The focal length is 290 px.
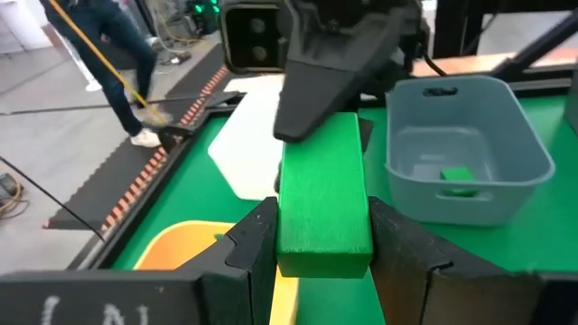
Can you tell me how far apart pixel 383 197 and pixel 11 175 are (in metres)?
2.830

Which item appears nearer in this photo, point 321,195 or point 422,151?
point 321,195

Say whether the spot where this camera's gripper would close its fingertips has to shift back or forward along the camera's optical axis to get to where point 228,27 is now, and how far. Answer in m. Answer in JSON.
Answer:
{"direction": "forward", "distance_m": 0.074}

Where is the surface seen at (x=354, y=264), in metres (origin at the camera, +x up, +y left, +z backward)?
(-0.031, -0.020, -0.093)

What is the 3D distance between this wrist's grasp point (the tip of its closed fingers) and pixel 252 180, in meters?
0.265

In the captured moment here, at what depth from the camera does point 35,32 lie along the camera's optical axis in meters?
4.647

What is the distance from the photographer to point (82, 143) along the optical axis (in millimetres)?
2411

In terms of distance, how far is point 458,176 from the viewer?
0.330 m

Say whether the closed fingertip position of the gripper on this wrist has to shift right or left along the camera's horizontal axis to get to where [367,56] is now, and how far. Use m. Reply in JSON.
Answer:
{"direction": "right", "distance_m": 0.020}

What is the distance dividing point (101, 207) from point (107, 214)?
0.103 m

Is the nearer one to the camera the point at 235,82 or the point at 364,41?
the point at 364,41

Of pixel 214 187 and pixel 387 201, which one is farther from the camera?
pixel 214 187

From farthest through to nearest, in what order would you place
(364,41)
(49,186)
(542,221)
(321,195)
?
(49,186)
(542,221)
(364,41)
(321,195)

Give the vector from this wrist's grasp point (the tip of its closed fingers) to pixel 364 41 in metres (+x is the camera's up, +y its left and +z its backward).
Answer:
(0.069, -0.019, -0.008)

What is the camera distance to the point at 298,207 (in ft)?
0.311

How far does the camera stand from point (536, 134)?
0.281m

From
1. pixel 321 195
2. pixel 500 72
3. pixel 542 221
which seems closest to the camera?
pixel 321 195

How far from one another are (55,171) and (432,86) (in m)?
2.642

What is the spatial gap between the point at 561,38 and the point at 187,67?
132.98 inches

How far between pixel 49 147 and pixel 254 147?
291.5 cm

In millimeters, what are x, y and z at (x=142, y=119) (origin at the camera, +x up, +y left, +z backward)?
(386, 1257, -2454)

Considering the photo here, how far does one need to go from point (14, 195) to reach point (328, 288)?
2.610 meters

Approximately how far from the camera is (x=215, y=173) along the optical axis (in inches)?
18.12

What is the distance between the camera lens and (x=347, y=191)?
97mm

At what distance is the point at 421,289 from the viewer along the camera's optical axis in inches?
2.51

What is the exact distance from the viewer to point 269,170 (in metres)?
0.344

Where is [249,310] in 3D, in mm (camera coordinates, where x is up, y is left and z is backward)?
(-32, 9, -64)
